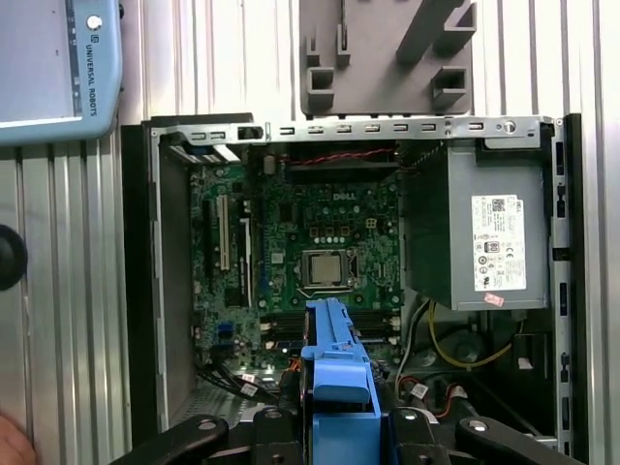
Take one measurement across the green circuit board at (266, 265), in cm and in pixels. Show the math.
Physical size ~ 24.1 cm
Opposite edges: (194, 268), (399, 260)
Size in pixels = sqrt((399 - 194)**2 + (268 - 260)**2) = 205 px
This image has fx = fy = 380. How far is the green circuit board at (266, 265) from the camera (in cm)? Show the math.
Depth = focal length * physical size / size in pixels = 380 * 24.1 / 205 = 44.7 cm
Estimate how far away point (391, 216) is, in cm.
45.1
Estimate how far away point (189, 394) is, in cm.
42.6
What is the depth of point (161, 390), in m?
0.30
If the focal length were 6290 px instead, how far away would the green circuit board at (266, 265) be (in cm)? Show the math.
Depth = focal length * physical size / size in pixels = 6290 * 24.1 / 205 = 739.5 cm
